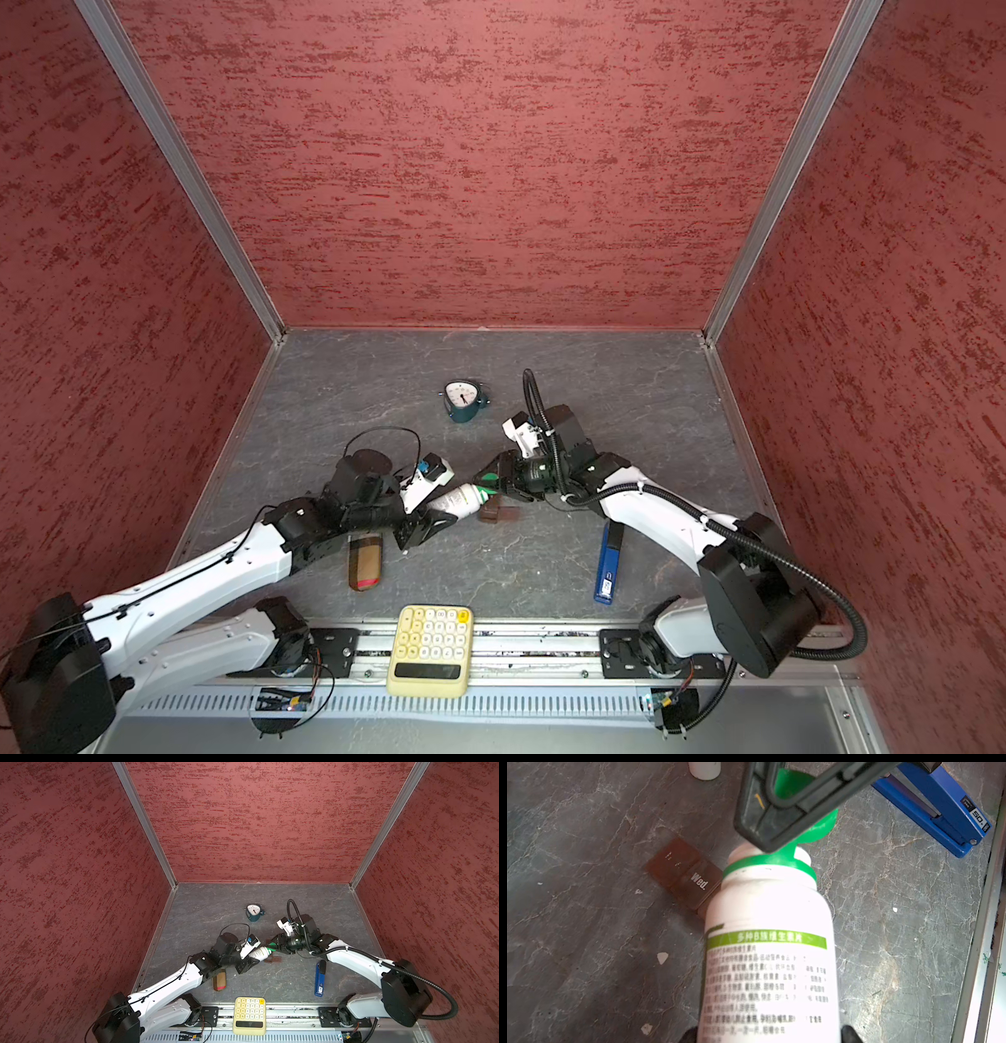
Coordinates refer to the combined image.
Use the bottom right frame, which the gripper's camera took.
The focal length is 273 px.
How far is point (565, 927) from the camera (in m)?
0.219
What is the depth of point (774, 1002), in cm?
7.6
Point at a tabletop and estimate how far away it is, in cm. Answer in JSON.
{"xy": [530, 982], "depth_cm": 20.1}
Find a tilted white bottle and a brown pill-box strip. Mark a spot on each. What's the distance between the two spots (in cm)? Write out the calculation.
Tilted white bottle: pixel (767, 982), depth ≈ 7.8 cm
Brown pill-box strip: pixel (683, 873), depth ≈ 22.7 cm
Offset across the image ≈ 7.9 cm
Depth offset = 22.7 - 7.8 = 14.9 cm
Distance = √(offset across the image² + depth offset²) = √(7.9² + 14.9²) = 16.9 cm
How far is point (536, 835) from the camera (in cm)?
24.8
